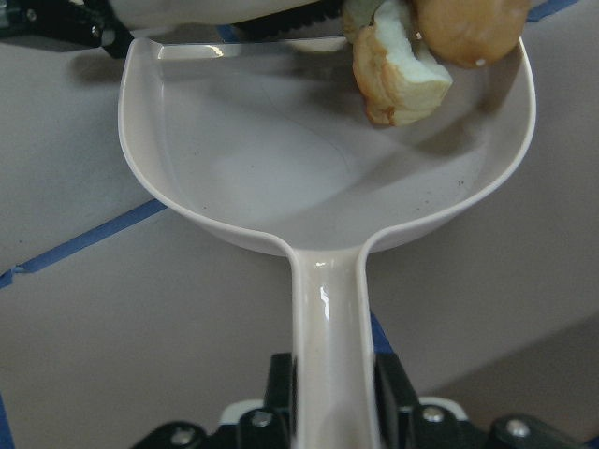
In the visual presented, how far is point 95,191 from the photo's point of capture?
297 millimetres

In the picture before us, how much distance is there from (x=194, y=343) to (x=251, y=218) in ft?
0.282

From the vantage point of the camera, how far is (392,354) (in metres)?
0.154

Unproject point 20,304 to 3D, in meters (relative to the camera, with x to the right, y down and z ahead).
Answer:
(-0.187, 0.053, 0.288)

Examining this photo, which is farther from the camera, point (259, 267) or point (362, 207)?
point (259, 267)

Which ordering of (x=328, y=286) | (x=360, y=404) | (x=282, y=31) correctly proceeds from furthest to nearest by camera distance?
(x=282, y=31), (x=328, y=286), (x=360, y=404)

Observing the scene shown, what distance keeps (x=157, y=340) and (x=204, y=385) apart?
0.041 meters

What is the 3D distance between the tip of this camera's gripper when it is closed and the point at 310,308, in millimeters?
28

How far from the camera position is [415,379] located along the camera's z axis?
9.67 inches

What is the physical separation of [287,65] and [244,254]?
0.409ft

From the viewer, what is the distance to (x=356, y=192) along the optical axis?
0.253 m

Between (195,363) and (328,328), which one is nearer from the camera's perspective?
(328,328)

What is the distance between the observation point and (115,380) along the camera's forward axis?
0.268 meters

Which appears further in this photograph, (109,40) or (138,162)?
(109,40)

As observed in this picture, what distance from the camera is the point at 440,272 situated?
25.5cm

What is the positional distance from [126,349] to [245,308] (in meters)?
0.080

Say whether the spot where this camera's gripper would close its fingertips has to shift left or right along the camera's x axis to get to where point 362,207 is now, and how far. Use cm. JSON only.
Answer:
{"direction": "right", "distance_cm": 2.3}

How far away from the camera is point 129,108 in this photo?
0.237 m

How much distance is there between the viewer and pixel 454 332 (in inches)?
9.76

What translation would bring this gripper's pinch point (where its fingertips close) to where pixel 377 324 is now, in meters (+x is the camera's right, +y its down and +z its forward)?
(0.033, 0.000, 0.094)

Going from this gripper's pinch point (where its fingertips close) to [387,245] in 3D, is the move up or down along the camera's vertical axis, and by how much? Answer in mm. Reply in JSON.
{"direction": "up", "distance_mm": 48}

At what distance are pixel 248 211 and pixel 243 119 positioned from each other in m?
0.062

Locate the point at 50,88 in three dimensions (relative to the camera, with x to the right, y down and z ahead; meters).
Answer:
(-0.186, -0.101, 0.321)

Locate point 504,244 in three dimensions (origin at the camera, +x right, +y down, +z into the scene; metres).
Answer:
(0.119, 0.012, 0.254)

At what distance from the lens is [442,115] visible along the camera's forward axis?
0.253 meters

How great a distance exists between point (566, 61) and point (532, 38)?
2.6 cm

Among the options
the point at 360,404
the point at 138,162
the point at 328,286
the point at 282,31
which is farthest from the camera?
the point at 282,31
